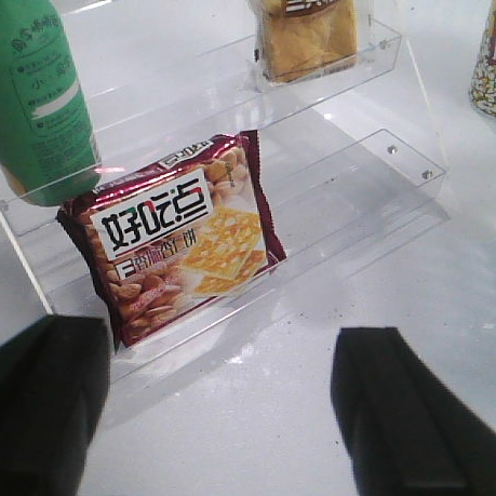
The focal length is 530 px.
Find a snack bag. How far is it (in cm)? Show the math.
Location: (169, 237)
Endpoints: (92, 276), (263, 194)
Span in pixels = √((263 − 92)² + (276 − 194)²) = 190 px
Real span ≈ 13.6 cm
Depth = focal length × real span ÷ span in pixels = 530 × 13.6 ÷ 190 = 37.9 cm
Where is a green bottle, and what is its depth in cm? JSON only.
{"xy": [5, 45], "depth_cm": 28.2}
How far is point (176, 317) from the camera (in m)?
0.39
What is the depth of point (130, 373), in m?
0.39
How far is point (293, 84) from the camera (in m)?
0.43
